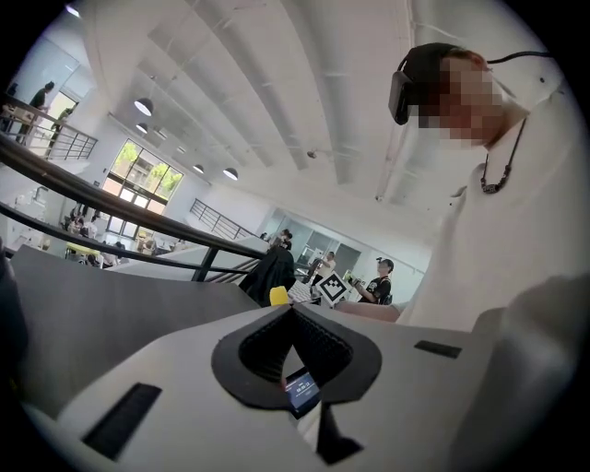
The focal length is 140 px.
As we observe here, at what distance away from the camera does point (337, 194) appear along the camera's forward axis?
3989 mm

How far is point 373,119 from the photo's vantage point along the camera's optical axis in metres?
1.65

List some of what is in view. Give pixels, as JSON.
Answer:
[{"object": "corn cob", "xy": [277, 296]}]

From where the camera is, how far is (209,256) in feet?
2.76

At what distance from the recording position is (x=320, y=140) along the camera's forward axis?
2.64m

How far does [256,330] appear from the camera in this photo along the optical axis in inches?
2.64

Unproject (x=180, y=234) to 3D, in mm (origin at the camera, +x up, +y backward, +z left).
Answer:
(3, -575, 556)

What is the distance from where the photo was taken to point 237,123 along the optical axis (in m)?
2.92

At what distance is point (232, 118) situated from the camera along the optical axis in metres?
2.79

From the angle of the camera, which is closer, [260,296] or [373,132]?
[260,296]

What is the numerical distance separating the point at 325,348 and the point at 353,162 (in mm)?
3396

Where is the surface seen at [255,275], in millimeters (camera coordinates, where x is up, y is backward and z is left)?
(-358, -1195, 334)

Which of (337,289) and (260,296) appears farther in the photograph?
(260,296)

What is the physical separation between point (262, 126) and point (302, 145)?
1.12m

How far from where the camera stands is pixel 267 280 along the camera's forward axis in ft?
3.89

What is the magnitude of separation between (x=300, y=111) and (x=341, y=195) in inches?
99.62

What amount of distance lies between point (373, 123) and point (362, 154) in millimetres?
708
